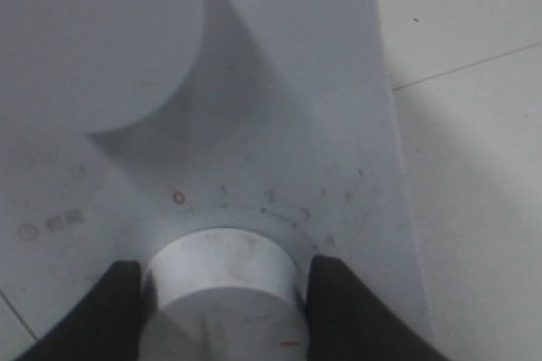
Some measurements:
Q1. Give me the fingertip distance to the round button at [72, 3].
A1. I'd put it at 2.8 inches.

